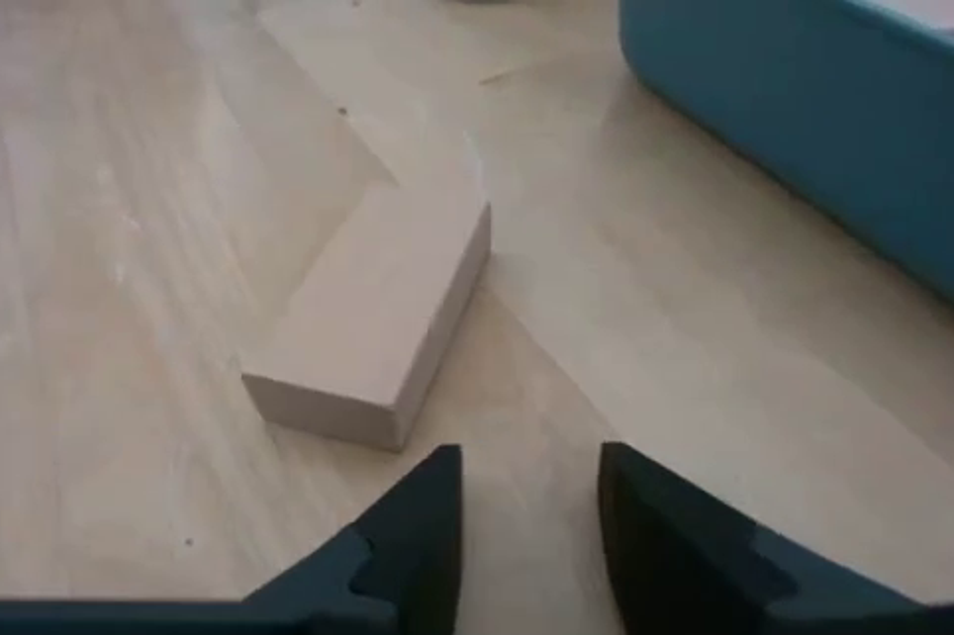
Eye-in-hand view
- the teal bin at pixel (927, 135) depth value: 11.5 cm
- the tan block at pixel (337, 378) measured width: 3.1 cm
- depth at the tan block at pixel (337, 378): 10.9 cm
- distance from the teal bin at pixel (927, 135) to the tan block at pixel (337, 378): 11.5 cm
